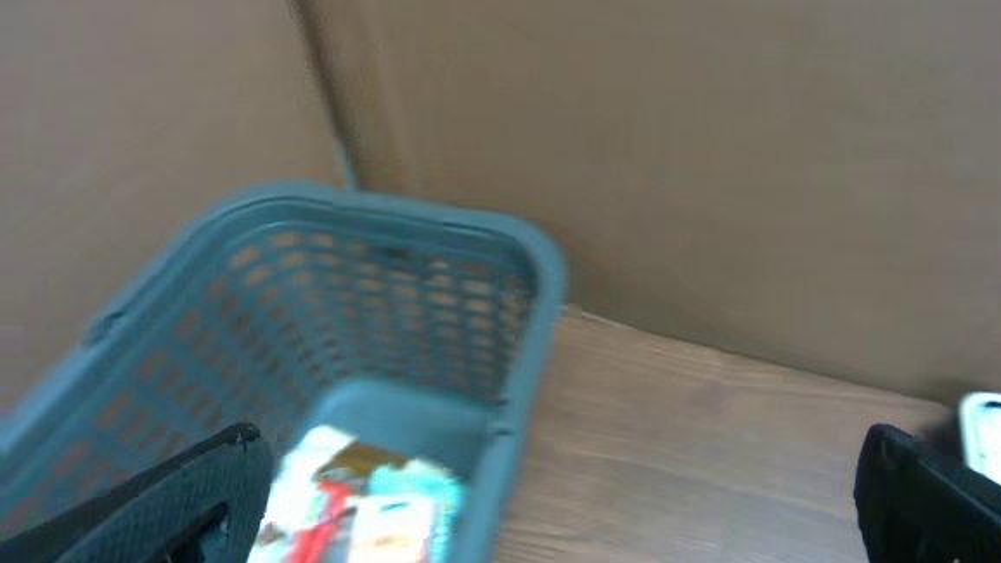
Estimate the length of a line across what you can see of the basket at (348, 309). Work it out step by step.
Real size ≈ 30.5 cm
Opposite edges: (71, 355), (538, 383)
Size in the image = sqrt((538 - 71)^2 + (383 - 355)^2) = 468 px
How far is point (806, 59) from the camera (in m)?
0.443
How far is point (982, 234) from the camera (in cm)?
48.9
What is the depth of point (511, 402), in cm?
33.3
